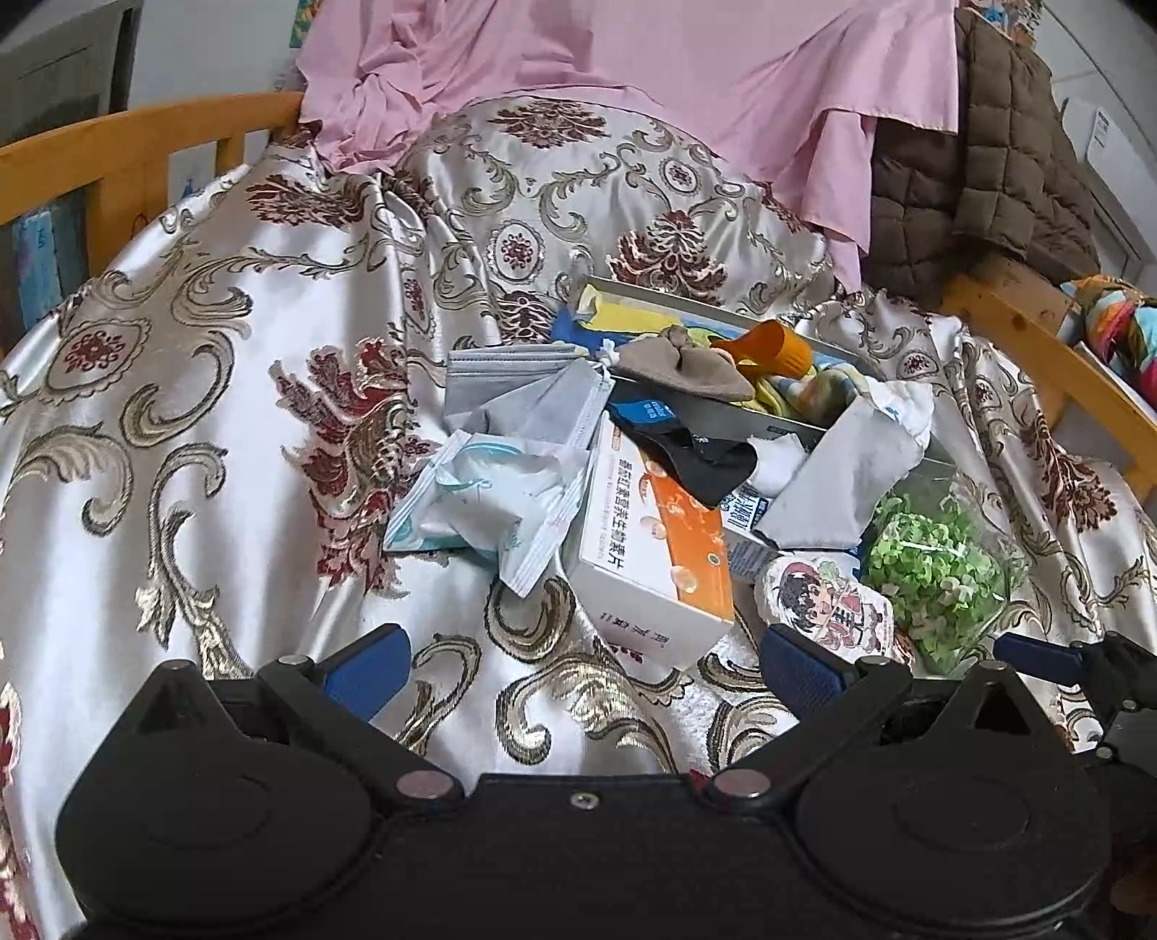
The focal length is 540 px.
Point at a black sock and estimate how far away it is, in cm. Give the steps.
Pixel: (709, 468)
Edge pixels: (608, 410), (743, 482)
Size in the image = √((743 − 608)² + (482 − 410)²) = 153 px
Actual size ≈ 8.8 cm
Depth = focal length × actual size ÷ size in the image = 540 × 8.8 ÷ 153 = 31.1 cm
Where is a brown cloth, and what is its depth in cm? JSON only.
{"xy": [922, 220], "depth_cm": 70.9}
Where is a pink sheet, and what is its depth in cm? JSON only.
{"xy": [781, 86], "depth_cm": 83.4}
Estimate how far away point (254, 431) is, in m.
0.195
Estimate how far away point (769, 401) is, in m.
0.440
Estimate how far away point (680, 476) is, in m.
0.286
